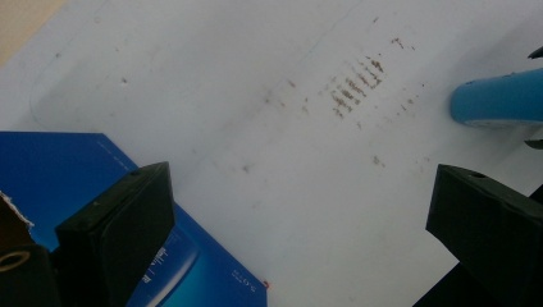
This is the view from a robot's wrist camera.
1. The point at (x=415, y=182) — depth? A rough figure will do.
12 inches
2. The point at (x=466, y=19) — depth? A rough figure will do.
12 inches
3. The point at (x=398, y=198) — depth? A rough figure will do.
12 inches
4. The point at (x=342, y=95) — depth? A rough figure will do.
12 inches
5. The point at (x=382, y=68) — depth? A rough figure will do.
12 inches
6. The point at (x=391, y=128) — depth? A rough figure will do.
12 inches
